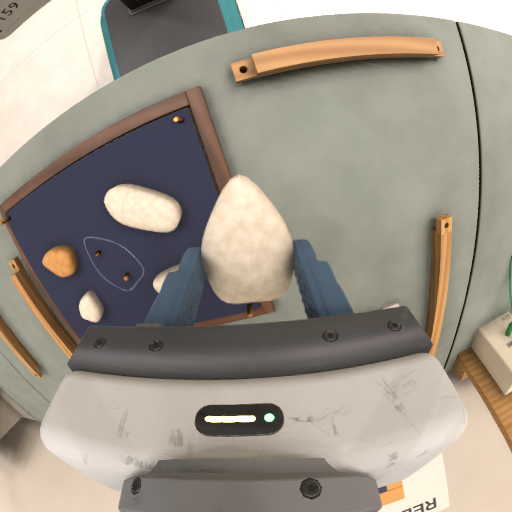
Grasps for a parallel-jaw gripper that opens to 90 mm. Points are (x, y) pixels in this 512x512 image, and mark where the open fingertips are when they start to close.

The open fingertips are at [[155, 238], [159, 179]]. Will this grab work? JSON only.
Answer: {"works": true}

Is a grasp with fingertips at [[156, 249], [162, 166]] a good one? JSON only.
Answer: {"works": true}

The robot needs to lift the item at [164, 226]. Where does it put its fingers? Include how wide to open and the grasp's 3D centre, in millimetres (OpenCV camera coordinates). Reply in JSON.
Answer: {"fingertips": [[139, 234], [148, 176]], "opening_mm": 60, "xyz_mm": [-106, -46, 228]}

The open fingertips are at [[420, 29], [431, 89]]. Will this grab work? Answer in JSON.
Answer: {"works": false, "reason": "off_balance"}

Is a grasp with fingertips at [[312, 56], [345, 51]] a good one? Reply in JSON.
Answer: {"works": false, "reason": "too_narrow"}

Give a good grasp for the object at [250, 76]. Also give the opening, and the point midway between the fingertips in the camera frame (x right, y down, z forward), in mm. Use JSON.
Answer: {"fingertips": [[335, 32], [348, 72]], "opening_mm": 41, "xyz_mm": [77, -183, 175]}

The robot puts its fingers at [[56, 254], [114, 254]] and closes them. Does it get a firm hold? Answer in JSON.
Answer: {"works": false, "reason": "finger_hits_object"}

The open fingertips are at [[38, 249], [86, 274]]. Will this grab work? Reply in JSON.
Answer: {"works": true}

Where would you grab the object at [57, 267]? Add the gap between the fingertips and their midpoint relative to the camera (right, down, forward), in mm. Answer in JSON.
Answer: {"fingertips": [[54, 238], [67, 279]], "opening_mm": 56, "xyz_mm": [-232, 4, 250]}

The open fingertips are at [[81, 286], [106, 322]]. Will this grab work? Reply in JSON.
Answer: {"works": true}

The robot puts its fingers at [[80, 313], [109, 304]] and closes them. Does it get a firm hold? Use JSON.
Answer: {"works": true}

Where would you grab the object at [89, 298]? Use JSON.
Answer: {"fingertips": [[76, 297], [110, 311]]}

